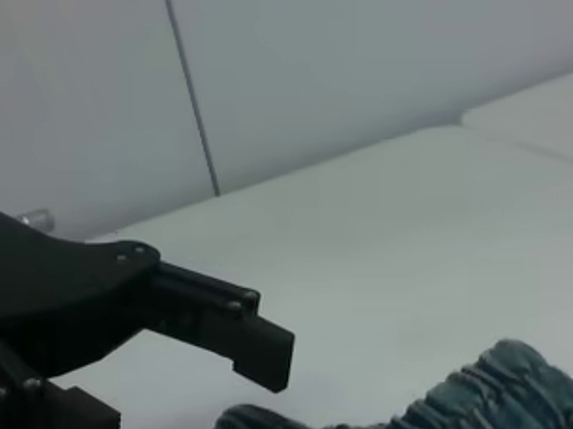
Operator: please estimate depth for the spot at (266,213)
Answer in cm. Number only.
Robot: 80.4
Operator: Say whether the spot at (261,2) sits closer to the lens than the spot at (130,365) does. Answer yes or no.
Robot: No.
Operator: What's the z-distance of the spot at (202,25) from the camera? Answer in cm. Number only.
Robot: 83.2
Operator: I need to know: is the spot at (530,230) over 100 cm from the camera? Answer yes or no.
Robot: No.
Operator: Is the spot at (21,413) nearer the camera than the spot at (8,49) is? Answer yes or no.
Robot: Yes.
Operator: Could you tell me how far apart the spot at (261,2) and the spot at (202,25) really are? Answer in cm. Number only.
Robot: 4.7
